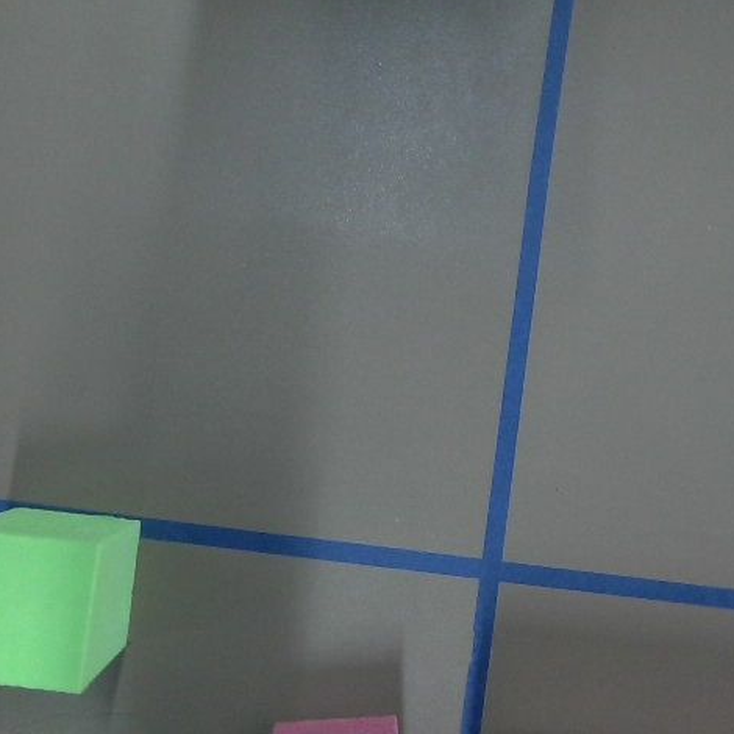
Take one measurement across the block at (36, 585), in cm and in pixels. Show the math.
Physical span ~ 7.7 cm
Edges: (25, 686), (45, 511)
Span in the image = sqrt((45 - 25)**2 + (686 - 511)**2) = 176 px
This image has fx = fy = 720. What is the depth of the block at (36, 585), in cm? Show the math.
Depth = focal length * physical span / span in the image = 720 * 7.7 / 176 = 31.5 cm
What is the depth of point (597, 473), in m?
0.367
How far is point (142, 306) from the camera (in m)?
0.360
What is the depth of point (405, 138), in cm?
37.0
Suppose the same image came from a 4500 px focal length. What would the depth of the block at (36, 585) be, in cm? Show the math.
Depth = focal length * physical span / span in the image = 4500 * 7.7 / 176 = 196.9 cm
